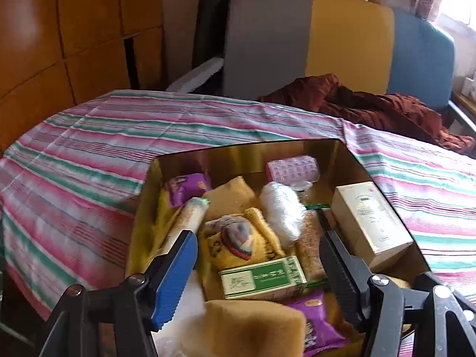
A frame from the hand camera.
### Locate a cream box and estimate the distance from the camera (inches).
<369, 217>, 8.3 inches

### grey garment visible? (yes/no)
No.

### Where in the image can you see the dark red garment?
<367, 105>

